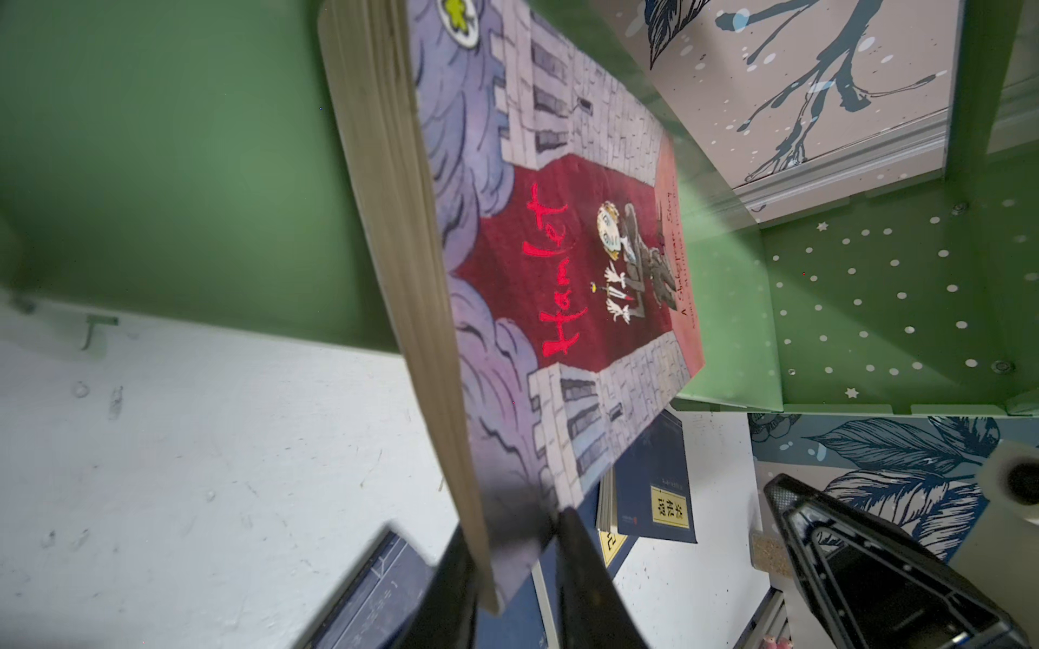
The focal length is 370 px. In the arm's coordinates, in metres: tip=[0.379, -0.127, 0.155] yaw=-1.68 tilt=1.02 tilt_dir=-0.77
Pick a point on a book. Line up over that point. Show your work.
Book: pixel (563, 252)
Spot straight below the gripper: (517, 523)
Offset right in the picture ≈ 0.016 m
Offset up in the picture ≈ 0.075 m
Picture right, in the arm's axes = (cos(yaw), sin(yaw)) = (cos(-1.68), sin(-1.68)) = (-0.109, -0.994)
Picture up, in the arm's axes = (-sin(yaw), cos(yaw)) = (0.994, -0.109)
Move = offset right × picture right + offset up × picture up = 0.016 × (-0.109, -0.994) + 0.075 × (0.994, -0.109) = (0.073, -0.024) m
Goal = tip + move = (0.379, -0.127) + (0.073, -0.024) = (0.452, -0.151) m
Length of the move = √(0.073² + (-0.024)²) = 0.077 m
Lined up already (within 0.02 m)? 0.077 ≥ 0.02, so no
